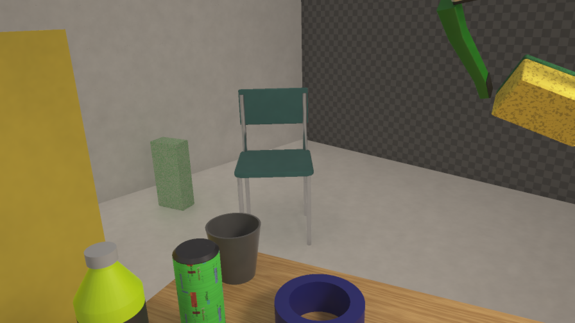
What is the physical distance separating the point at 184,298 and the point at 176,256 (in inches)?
2.01

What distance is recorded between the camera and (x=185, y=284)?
0.47 m

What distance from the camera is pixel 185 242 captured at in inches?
19.50

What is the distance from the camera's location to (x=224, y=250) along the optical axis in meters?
0.61

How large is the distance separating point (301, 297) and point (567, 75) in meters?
0.40

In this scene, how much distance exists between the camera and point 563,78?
1.314 ft

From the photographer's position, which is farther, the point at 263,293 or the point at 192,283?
the point at 263,293

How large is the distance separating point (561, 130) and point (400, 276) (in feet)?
6.07

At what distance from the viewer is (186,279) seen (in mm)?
467

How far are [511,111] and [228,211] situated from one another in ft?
8.50

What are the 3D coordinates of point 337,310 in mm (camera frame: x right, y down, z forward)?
(67, 199, 562)

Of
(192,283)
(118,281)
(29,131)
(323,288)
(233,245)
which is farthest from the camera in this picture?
(29,131)

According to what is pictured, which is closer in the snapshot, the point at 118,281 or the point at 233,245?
the point at 118,281

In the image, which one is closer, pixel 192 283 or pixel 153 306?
pixel 192 283

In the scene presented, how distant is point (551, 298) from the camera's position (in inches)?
76.54

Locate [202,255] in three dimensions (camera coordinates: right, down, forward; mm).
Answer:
(-94, 104, 468)

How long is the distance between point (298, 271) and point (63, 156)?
0.51 meters

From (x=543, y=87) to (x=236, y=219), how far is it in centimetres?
45.7

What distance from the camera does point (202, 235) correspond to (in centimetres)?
259.4

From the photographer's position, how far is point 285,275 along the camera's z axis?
658 mm

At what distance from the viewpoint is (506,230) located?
255.9cm

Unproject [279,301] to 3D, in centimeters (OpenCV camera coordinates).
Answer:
(-1.0, 17.4, 52.3)

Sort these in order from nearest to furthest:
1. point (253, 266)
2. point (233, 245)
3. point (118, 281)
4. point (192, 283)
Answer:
1. point (118, 281)
2. point (192, 283)
3. point (233, 245)
4. point (253, 266)
